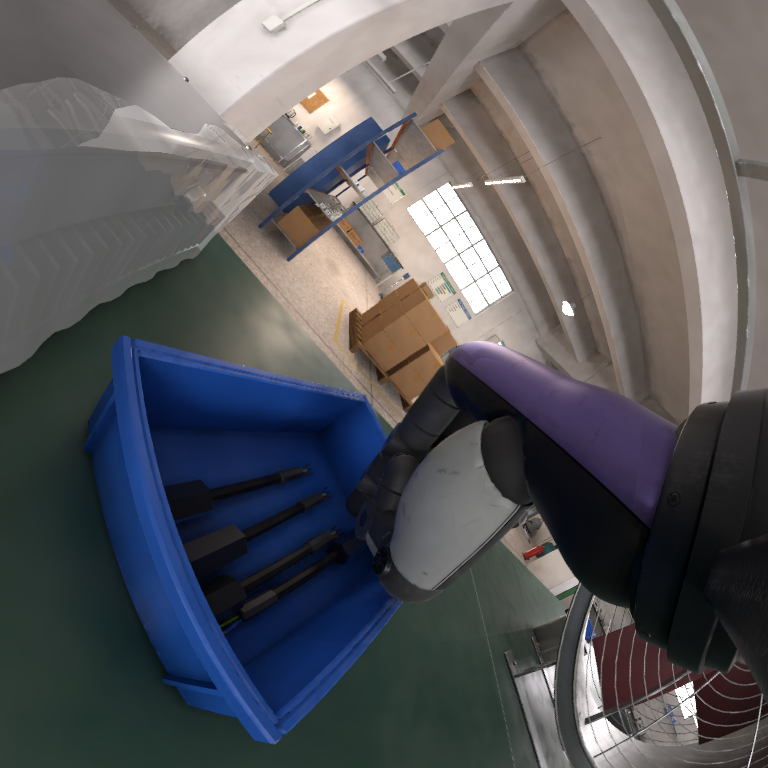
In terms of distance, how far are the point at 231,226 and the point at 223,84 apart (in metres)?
1.335

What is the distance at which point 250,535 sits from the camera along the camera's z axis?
0.178 metres

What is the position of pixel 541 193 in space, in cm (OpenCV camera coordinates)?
(313.9, -379.6, 531.3)

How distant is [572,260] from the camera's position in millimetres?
6022

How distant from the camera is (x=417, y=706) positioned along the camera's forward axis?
0.640ft

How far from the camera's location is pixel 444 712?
0.210m

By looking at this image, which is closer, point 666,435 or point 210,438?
point 666,435

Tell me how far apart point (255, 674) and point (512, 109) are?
5.068m

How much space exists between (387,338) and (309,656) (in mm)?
3169

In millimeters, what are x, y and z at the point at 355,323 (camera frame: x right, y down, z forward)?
(-316, -670, 3612)

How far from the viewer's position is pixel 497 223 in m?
7.674

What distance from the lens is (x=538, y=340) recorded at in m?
9.409

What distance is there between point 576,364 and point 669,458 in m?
9.188

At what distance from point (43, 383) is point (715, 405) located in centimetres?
28.9

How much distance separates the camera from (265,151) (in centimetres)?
589.3

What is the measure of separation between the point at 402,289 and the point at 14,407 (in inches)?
151.83

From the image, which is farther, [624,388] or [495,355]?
[624,388]

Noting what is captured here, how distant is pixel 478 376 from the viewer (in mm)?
162

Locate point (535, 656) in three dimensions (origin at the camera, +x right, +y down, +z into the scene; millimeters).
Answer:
(344, 619, 514)

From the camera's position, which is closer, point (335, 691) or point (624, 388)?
point (335, 691)

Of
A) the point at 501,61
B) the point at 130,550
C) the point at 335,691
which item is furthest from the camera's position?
the point at 501,61

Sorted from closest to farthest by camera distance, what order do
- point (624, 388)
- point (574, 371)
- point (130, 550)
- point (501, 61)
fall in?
point (130, 550) < point (501, 61) < point (624, 388) < point (574, 371)

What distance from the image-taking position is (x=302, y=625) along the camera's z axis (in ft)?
0.576
